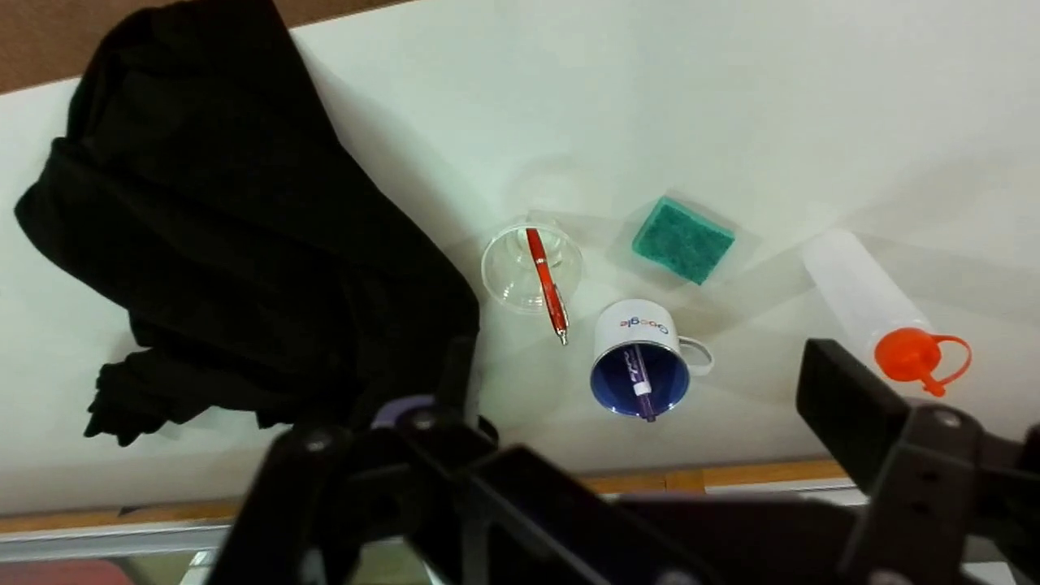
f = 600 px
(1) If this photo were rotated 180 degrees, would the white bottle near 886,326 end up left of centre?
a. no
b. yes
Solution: b
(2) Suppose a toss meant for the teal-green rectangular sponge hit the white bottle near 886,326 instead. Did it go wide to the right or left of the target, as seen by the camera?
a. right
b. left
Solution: a
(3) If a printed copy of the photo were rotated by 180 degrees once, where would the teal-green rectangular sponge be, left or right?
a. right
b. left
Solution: b
